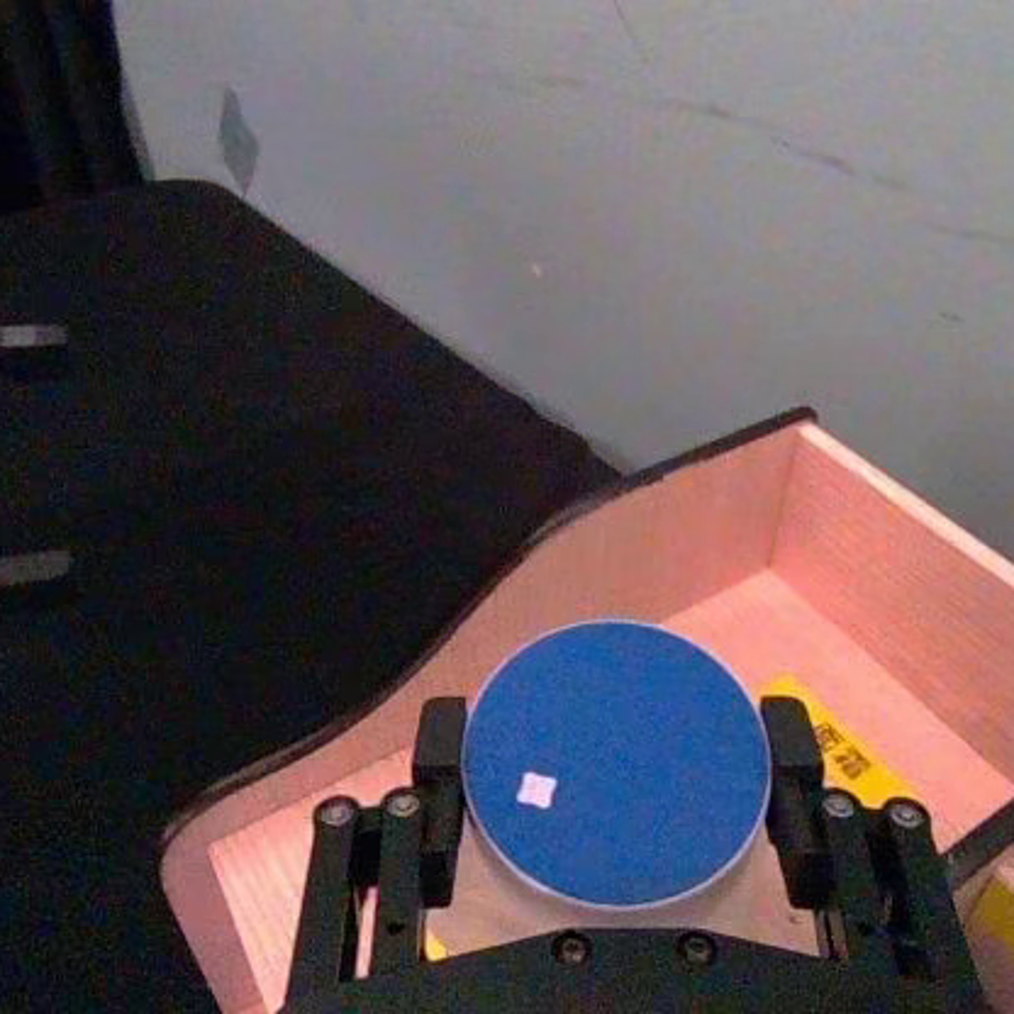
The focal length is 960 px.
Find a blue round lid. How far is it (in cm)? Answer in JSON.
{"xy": [615, 756], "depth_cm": 14.4}
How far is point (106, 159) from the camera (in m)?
0.833
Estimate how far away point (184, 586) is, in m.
0.396
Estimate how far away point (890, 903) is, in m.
0.126
